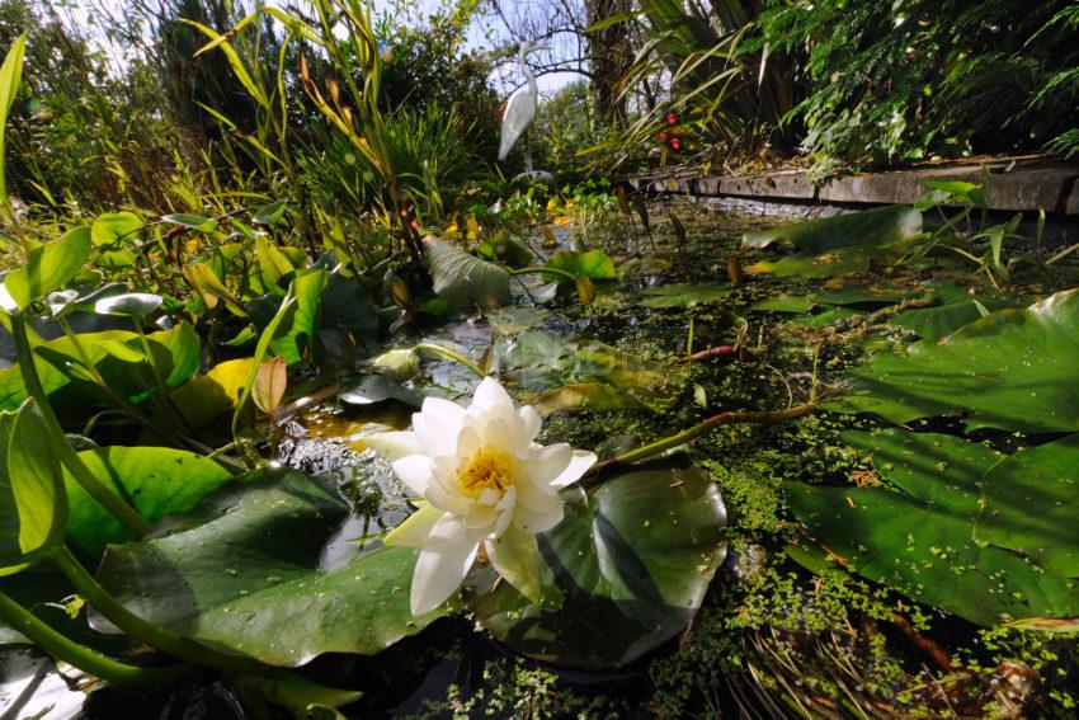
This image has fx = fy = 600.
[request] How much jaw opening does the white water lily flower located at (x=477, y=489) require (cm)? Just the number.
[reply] 11.6
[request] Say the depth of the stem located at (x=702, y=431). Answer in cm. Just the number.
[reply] 41.6
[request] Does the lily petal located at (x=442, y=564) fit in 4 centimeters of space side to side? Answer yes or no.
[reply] yes
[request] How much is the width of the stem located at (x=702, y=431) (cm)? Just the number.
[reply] 0.7
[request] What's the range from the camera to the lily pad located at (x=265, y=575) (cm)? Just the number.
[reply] 36.4
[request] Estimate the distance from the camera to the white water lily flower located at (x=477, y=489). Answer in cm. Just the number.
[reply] 29.8
